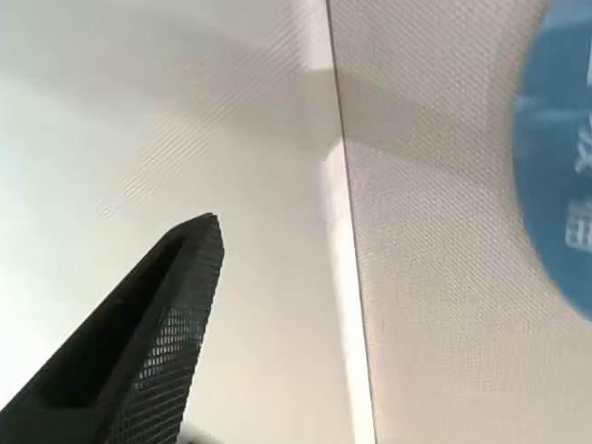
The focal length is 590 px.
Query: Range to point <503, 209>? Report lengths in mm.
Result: ~129 mm
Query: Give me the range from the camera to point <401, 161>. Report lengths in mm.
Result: ~143 mm
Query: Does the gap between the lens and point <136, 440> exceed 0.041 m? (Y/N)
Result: Y
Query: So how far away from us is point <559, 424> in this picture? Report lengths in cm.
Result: ~15.5 cm
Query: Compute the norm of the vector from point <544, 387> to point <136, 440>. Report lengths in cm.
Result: ~11.2 cm
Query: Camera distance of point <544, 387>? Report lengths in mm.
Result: ~151 mm
